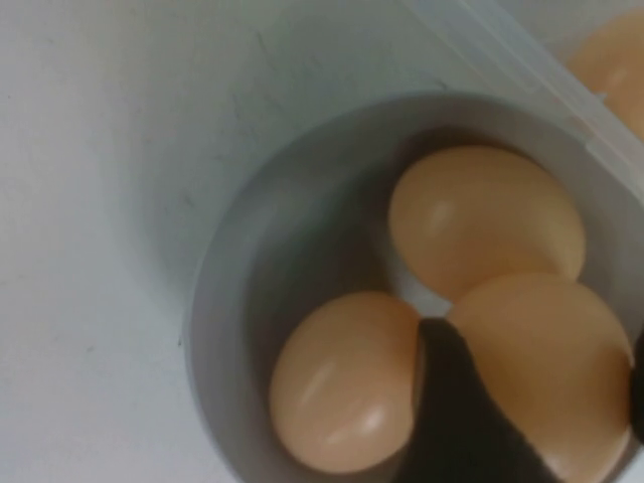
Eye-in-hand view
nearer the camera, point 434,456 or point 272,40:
point 434,456
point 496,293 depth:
134 mm
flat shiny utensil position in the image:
no flat shiny utensil in view
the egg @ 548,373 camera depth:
118 mm
